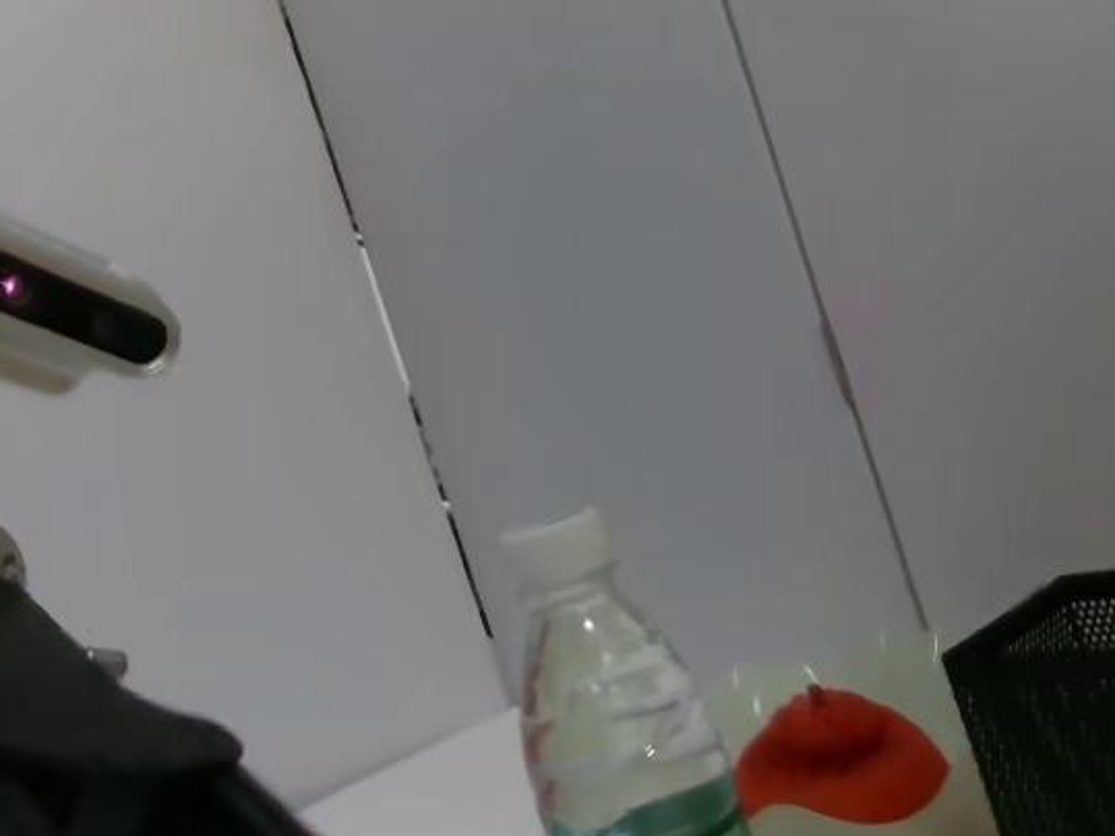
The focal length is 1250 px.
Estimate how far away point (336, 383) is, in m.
0.933
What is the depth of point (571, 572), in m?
0.369
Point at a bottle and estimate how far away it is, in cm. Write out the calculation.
Position in the image: (627, 762)
Opposite edges: (526, 765), (704, 710)
Span in the image = sqrt((704 - 526)^2 + (765 - 710)^2) = 186 px
Physical span: about 5.5 cm
Distance from the camera = focal length * physical span / span in the image = 1250 * 5.5 / 186 = 37.0 cm
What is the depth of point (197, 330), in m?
0.887
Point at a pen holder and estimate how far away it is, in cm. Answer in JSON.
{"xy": [1082, 741], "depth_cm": 32.8}
